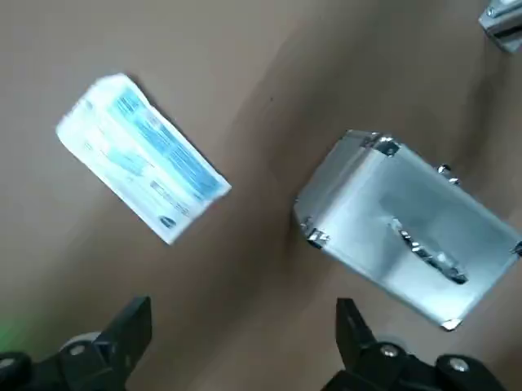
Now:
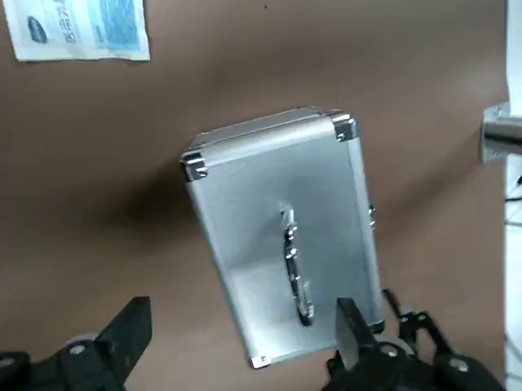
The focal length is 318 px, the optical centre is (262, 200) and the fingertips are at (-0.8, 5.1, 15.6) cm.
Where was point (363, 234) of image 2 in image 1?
[453, 194]
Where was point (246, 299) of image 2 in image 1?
[408, 287]
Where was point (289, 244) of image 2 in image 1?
[410, 241]
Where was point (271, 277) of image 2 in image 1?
[413, 265]
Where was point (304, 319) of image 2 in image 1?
[458, 279]
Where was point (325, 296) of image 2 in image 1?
[466, 253]
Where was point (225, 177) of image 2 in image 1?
[339, 229]
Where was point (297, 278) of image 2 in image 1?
[431, 257]
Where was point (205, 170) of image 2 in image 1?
[325, 235]
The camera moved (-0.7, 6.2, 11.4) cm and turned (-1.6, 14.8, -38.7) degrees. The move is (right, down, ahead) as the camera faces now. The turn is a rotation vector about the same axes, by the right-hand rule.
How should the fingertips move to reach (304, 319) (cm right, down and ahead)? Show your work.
Same point in image 1: (458, 279)
Lens distortion: small, but the point shifts too little to triangulate reliably
Estimated depth ~ 30.0 cm
Right of the camera ~ 4.0 cm
Down from the camera ~ 11.4 cm
Offset = (right, down, depth) - fingertips = (4.0, 11.4, 30.0) - (-0.8, 5.1, 15.6) = (4.8, 6.3, 14.4) cm
Between the fingers? no
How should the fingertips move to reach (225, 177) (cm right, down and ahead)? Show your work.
Same point in image 1: (339, 229)
Lens distortion: small
Without the rotation = (339, 229) rotated by (1.6, -14.8, 38.7) degrees = (230, 235)
Parallax in y = 235 - 177 = 58 px
Pixels from centre = 235 - 200 = 35 px
Depth = (focal length * move down - pixels from centre * move ahead) / parallax = (318 * 6.2 - 35 * 11.4) / 58 = (1971.6 - 399) / 58 = 1572.6 / 58 = 27.1 cm
Right of the camera = (x - centre x) * depth / focal length = (225 - 262) * 27.1 / 318 = -3.2 cm
Down from the camera = (y - centre y) * depth / focal length = (177 - 200) * 27.1 / 318 = -2.0 cm
Offset = (right, down, depth) - fingertips = (-3.2, -2.0, 27.1) - (-0.8, 5.1, 15.6) = (-2.4, -7.1, 11.5) cm
Between the fingers? no
